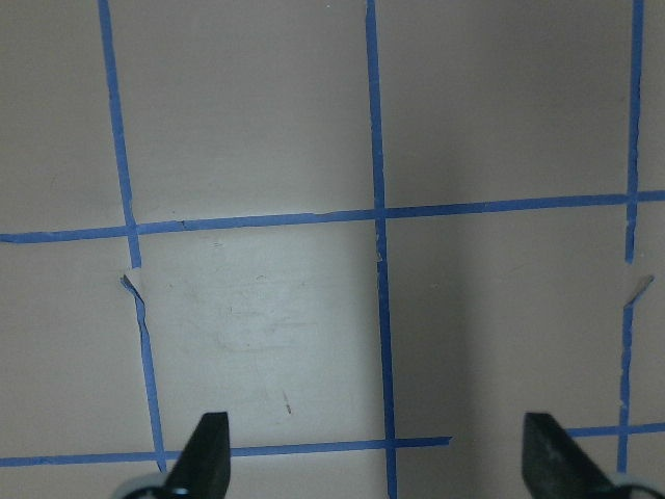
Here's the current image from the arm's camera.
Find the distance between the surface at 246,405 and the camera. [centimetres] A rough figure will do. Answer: ~49 centimetres
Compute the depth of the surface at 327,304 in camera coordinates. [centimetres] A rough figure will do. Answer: ~48 centimetres
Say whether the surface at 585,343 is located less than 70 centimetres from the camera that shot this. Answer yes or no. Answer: Yes
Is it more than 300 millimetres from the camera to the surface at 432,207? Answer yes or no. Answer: Yes
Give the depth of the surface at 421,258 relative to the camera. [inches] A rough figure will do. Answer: ~18 inches
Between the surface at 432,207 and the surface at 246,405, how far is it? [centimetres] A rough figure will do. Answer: ~28 centimetres
